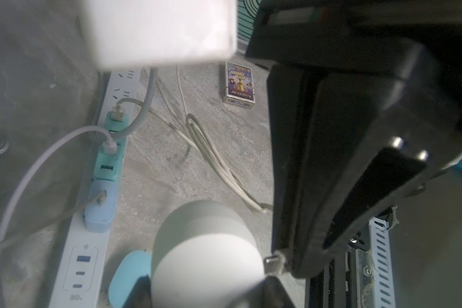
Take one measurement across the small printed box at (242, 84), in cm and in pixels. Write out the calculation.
Real size ≈ 5.9 cm
Edges: (224, 84), (253, 85)
Size in pixels = √((253 - 224)² + (85 - 84)²) = 29 px
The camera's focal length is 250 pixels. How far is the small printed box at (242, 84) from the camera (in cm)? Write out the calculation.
Depth = focal length × real size / size in pixels = 250 × 5.9 / 29 = 50.9 cm
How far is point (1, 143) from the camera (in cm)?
30.9
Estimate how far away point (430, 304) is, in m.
0.406
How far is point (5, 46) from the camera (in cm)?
38.6
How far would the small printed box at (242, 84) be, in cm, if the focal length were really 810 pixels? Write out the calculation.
Depth = focal length × real size / size in pixels = 810 × 5.9 / 29 = 164.8 cm
